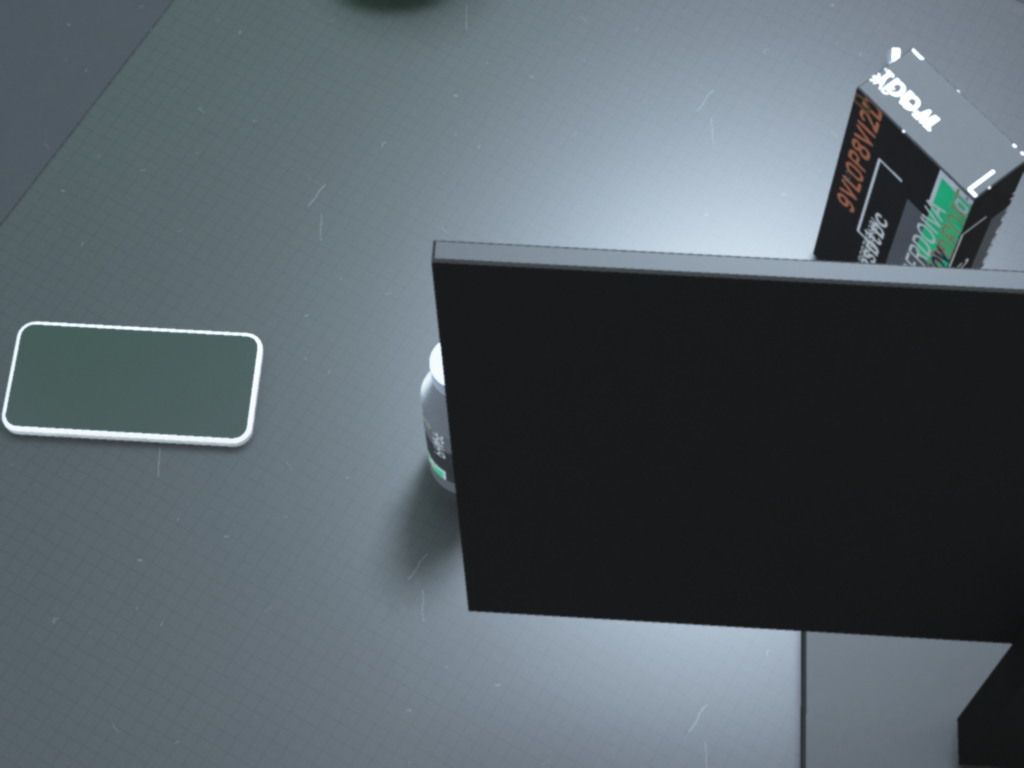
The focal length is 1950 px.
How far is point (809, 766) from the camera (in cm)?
103.2
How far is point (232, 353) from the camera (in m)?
1.140
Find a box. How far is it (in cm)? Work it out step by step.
Location: (917, 174)
Endpoints: (841, 147), (1014, 193)
Span in pixels = sqrt((1014 - 841)^2 + (193 - 147)^2) = 179 px
Actual span ≈ 9.9 cm
Depth = focal length * actual span / span in pixels = 1950 * 9.9 / 179 = 107.8 cm
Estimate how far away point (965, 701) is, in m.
1.045
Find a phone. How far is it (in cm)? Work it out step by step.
Location: (133, 384)
Endpoints: (10, 376), (257, 391)
Span in pixels = sqrt((257 - 10)^2 + (391 - 376)^2) = 247 px
Actual span ≈ 14.5 cm
Depth = focal length * actual span / span in pixels = 1950 * 14.5 / 247 = 114.5 cm
